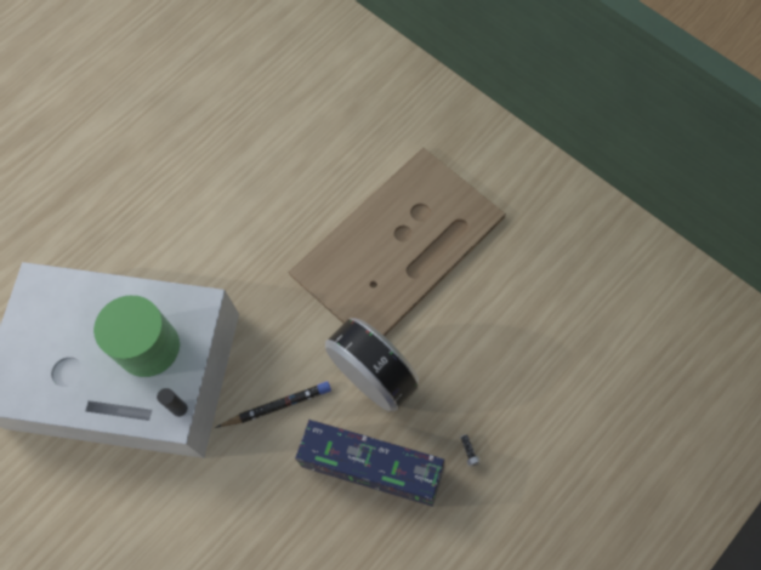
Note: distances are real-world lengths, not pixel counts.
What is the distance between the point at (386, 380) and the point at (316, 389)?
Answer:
9.4 centimetres.
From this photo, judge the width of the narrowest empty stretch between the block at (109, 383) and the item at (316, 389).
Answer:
0.4 centimetres.
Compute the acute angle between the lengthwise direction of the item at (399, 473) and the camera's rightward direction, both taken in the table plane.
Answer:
18 deg.
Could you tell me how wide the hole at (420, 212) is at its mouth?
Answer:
2.0 centimetres.
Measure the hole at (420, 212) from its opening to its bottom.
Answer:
0.6 centimetres.
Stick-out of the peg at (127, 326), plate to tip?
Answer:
5.2 centimetres.
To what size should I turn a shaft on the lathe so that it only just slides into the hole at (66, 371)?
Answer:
2.6 centimetres.
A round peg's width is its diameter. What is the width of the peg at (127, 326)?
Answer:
5.3 centimetres.
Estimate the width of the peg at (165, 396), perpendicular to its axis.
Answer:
1.4 centimetres.
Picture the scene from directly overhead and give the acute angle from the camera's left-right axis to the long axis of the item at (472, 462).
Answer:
71 deg.
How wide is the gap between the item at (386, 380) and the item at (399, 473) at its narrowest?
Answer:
2.7 centimetres.
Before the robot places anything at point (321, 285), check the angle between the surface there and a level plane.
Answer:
0 deg.
